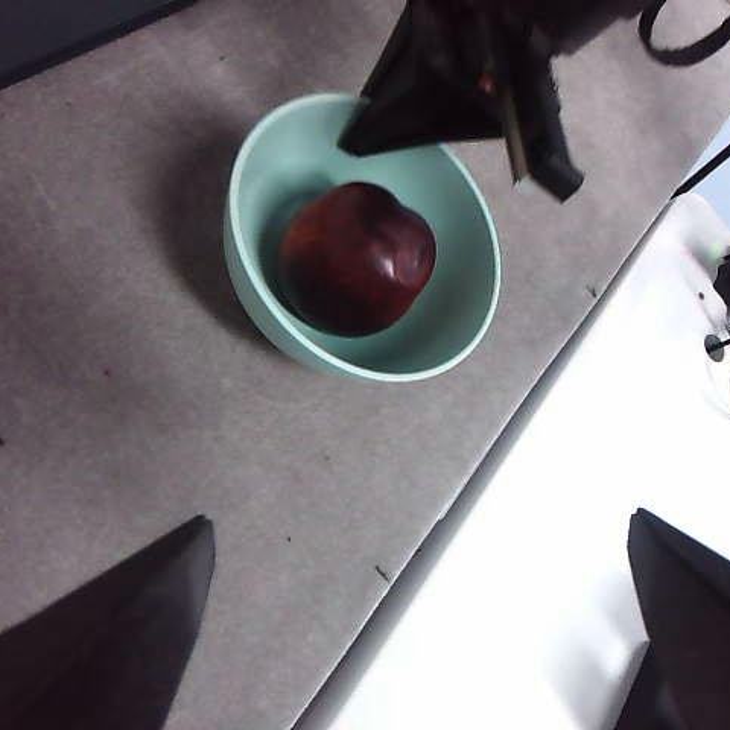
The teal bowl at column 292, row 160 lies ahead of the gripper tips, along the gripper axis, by 21 cm.
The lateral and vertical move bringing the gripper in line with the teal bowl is 6 cm to the left and 5 cm up.
